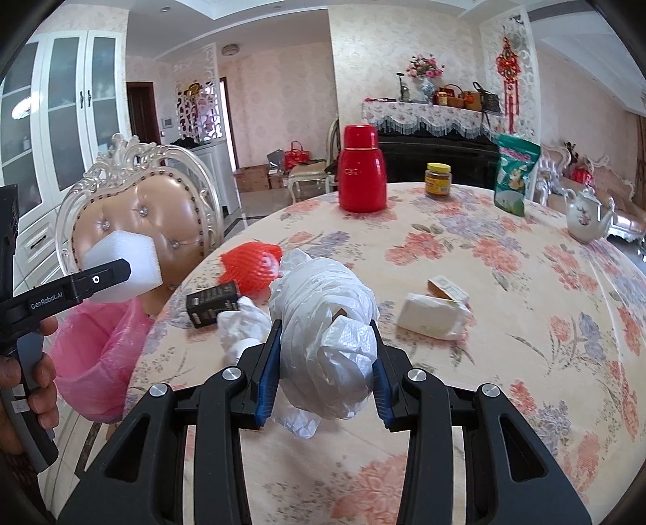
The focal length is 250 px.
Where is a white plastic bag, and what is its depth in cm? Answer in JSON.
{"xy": [326, 310], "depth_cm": 10.0}
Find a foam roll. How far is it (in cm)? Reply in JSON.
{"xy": [135, 248], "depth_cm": 18.0}
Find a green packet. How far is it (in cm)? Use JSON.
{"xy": [519, 155], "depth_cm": 53.2}
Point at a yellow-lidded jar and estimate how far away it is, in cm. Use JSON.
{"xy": [438, 177], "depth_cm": 68.6}
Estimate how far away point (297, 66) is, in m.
2.958
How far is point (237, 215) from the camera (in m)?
3.142
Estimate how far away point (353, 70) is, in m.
2.020
